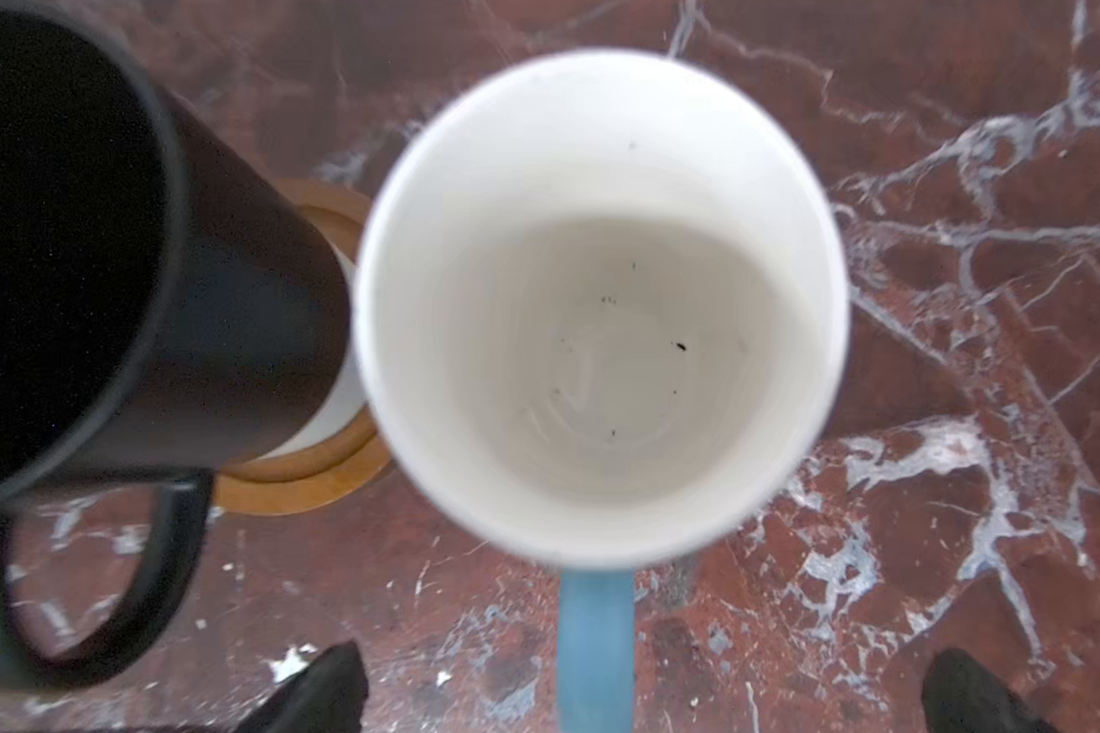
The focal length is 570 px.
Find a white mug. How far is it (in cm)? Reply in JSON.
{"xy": [682, 385], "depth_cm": 19.6}
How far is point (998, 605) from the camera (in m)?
0.193
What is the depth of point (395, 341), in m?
0.098
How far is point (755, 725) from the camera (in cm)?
18.8
